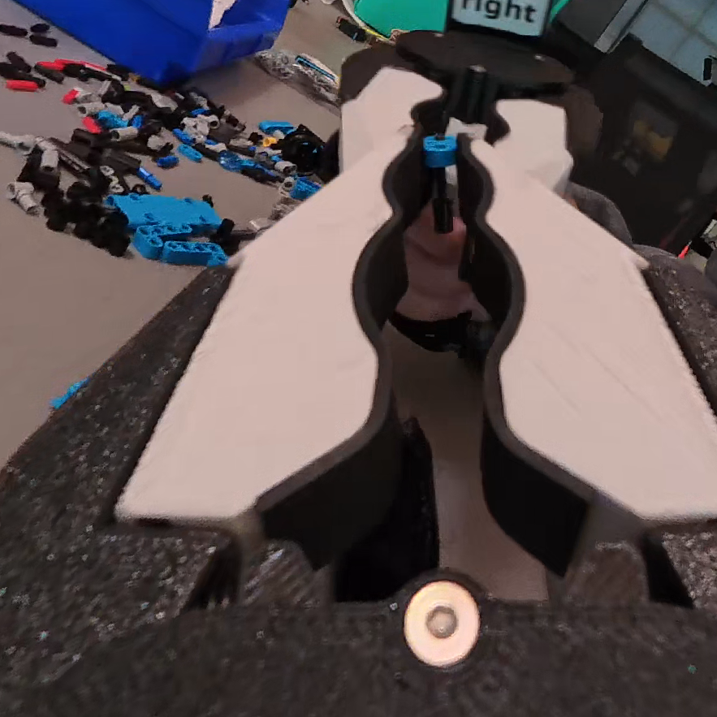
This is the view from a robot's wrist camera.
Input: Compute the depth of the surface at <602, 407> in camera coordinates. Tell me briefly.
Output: 0.074 metres.
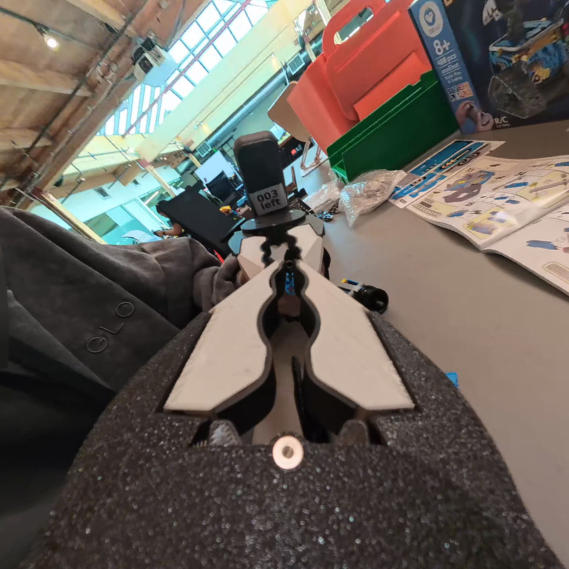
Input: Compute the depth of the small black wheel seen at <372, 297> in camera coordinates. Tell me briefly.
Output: 0.280 metres.
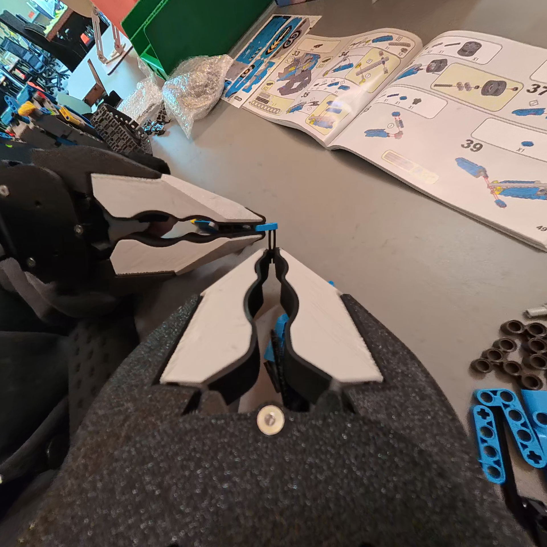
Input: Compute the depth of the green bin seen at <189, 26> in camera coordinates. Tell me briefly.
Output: 0.370 metres.
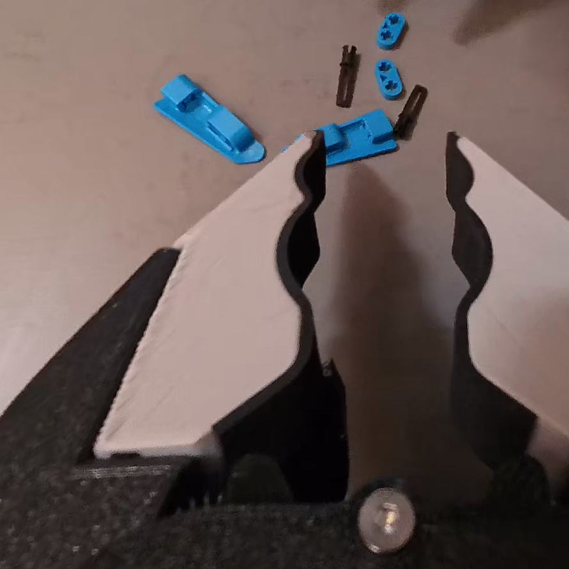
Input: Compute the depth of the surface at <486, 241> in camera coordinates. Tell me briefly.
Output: 0.090 metres.
